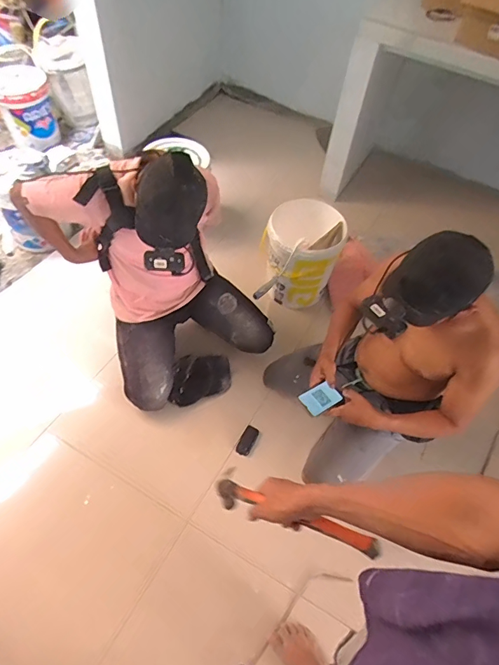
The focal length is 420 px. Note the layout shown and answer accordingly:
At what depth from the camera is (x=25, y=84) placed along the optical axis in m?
2.210

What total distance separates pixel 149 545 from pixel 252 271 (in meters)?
1.403

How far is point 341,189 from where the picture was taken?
233.2cm

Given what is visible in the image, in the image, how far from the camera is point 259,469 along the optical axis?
1466mm

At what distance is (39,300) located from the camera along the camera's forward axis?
1.975 meters

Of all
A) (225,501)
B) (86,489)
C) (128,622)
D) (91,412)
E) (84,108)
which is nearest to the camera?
(225,501)

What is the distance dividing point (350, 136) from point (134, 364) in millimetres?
1564

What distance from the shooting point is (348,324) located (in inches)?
52.58

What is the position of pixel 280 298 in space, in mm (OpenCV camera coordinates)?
(133, -143, 1813)

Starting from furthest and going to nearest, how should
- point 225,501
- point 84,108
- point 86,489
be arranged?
point 84,108 → point 86,489 → point 225,501

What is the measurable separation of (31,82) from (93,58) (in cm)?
52.9

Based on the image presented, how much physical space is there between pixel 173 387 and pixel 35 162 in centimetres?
109.2

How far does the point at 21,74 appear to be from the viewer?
7.343 ft

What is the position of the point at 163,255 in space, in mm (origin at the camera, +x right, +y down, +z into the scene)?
(-215, -192, 1065)

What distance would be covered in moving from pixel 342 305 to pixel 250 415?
1.853ft

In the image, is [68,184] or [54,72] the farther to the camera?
[54,72]

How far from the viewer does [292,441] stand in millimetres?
1474

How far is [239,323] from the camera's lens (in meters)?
1.525

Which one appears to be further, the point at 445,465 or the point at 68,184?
the point at 445,465

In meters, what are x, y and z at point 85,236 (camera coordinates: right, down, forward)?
(-0.530, -0.310, 1.384)

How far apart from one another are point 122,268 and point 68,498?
0.790 metres

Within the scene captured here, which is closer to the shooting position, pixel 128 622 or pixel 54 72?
pixel 128 622

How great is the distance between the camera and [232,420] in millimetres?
1608
